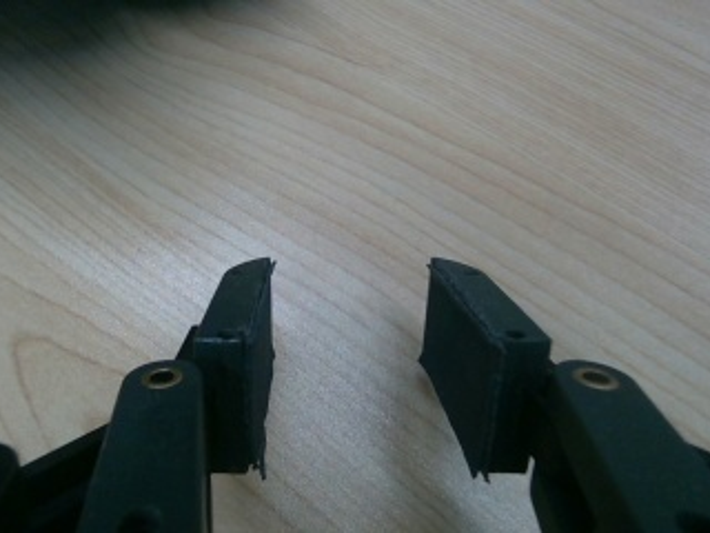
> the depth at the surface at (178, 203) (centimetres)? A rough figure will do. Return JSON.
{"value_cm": 13}
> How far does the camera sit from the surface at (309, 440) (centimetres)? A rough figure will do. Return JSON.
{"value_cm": 10}
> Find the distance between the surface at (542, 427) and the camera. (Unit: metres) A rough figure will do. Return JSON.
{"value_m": 0.07}
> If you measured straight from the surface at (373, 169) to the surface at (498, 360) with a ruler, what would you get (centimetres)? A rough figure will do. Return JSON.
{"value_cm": 8}
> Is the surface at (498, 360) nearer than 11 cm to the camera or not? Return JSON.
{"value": true}
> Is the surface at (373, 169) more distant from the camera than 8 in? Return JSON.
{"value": false}
